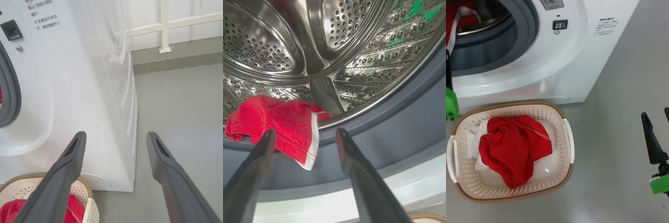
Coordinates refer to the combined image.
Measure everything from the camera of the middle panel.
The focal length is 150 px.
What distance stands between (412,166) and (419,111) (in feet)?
0.23

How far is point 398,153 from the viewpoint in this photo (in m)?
0.18

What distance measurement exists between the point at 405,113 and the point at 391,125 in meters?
0.02

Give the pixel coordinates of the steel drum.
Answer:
[246, 40]

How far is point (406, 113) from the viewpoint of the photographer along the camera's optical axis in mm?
213

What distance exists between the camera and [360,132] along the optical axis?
21.8cm

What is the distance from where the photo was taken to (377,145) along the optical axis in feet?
0.66

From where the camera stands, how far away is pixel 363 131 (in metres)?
0.22

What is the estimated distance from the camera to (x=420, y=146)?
0.18 m

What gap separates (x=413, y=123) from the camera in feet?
0.65

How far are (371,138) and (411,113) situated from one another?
0.06 meters

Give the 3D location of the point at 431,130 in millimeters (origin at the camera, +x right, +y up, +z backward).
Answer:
(103, -21, -179)

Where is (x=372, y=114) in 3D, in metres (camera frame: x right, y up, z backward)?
(0.054, -0.004, -0.234)

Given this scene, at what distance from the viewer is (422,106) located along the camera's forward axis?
0.20 meters
